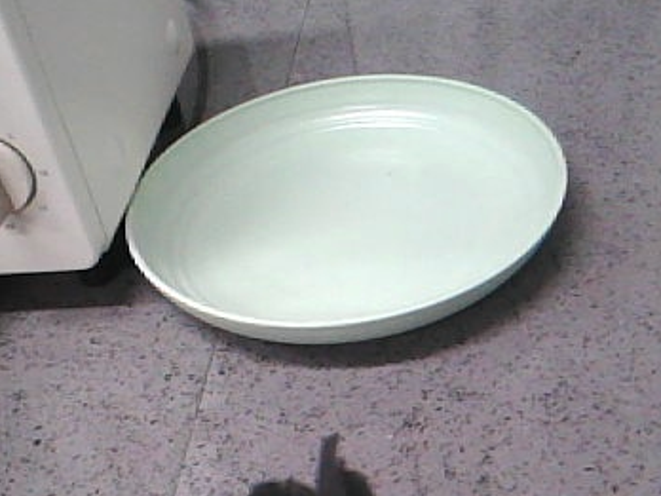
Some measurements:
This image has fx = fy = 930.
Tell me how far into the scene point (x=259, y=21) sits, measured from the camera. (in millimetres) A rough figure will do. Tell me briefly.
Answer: The distance from the camera to point (x=259, y=21) is 649 mm.
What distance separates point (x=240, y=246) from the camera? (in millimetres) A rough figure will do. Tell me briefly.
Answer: From the lens, point (x=240, y=246) is about 435 mm away.
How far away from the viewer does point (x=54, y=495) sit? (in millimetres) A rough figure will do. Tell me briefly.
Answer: Point (x=54, y=495) appears at a camera distance of 335 mm.
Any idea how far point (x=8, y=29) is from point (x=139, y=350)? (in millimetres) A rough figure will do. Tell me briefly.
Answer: The Euclidean distance from point (x=8, y=29) to point (x=139, y=350) measures 139 mm.
